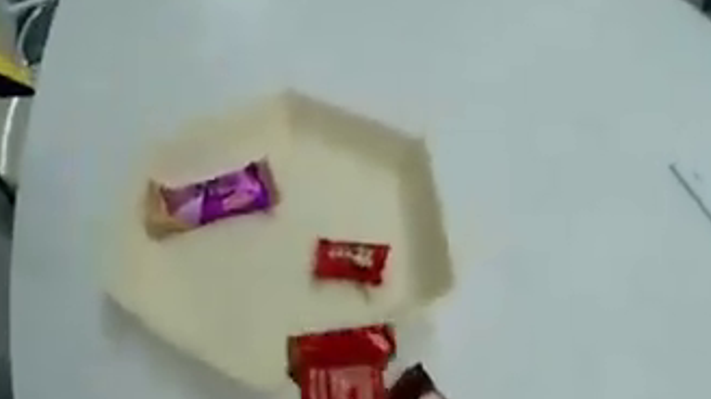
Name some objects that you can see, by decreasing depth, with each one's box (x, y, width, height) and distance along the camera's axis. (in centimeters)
- purple snack bar: [145, 160, 135, 79], 28.6 cm
- dark red snack packet: [312, 239, 78, 47], 26.6 cm
- beige hexagonal tray: [106, 91, 347, 297], 26.3 cm
- dark red snack packet: [288, 325, 109, 57], 12.8 cm

